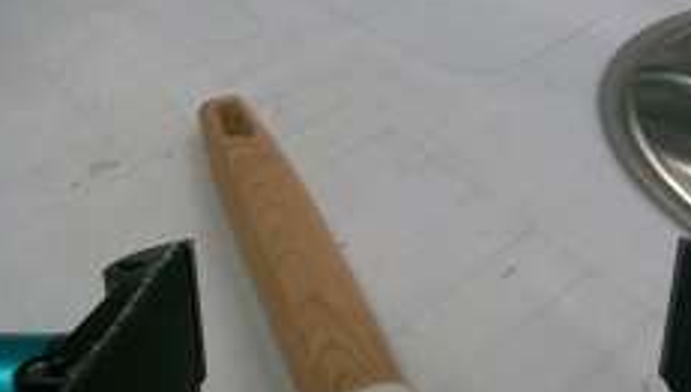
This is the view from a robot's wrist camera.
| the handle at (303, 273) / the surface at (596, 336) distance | 0.072 meters |
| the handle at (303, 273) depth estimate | 0.144 meters |
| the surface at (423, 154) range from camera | 0.203 meters |
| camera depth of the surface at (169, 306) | 0.090 meters |
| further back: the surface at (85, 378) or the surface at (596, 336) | the surface at (596, 336) |
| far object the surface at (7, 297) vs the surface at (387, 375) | the surface at (7, 297) |
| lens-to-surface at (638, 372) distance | 0.144 meters |
